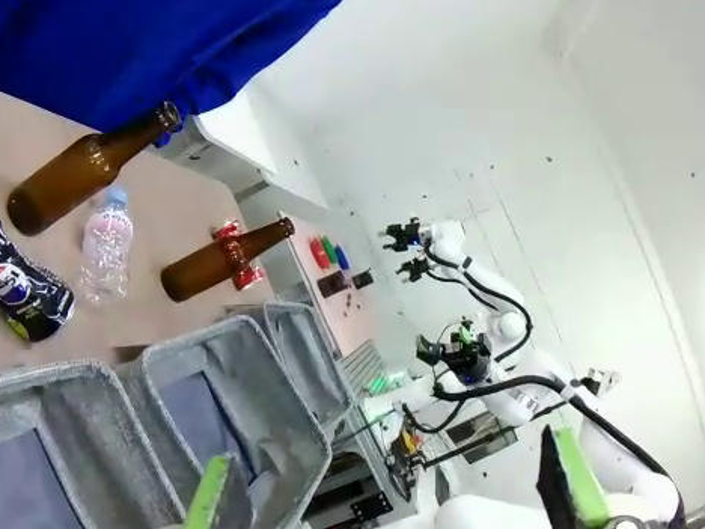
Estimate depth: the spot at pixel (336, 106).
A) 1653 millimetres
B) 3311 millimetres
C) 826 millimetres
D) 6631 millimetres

B) 3311 millimetres

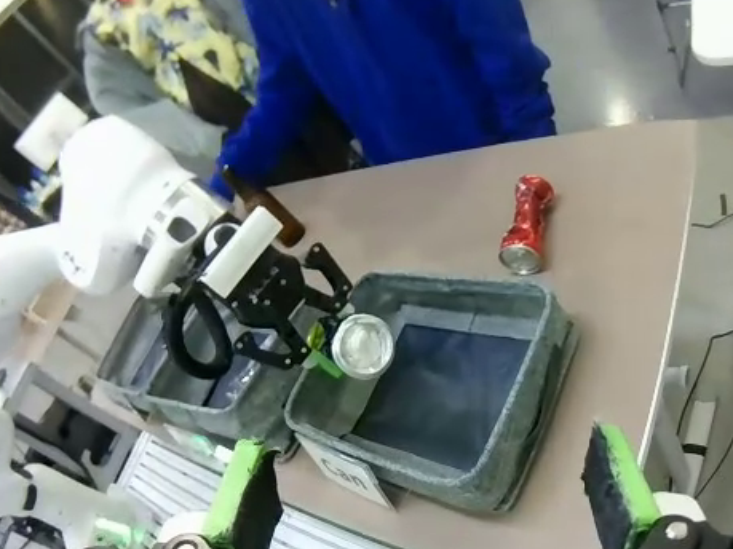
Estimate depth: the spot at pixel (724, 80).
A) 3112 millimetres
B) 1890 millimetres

B) 1890 millimetres

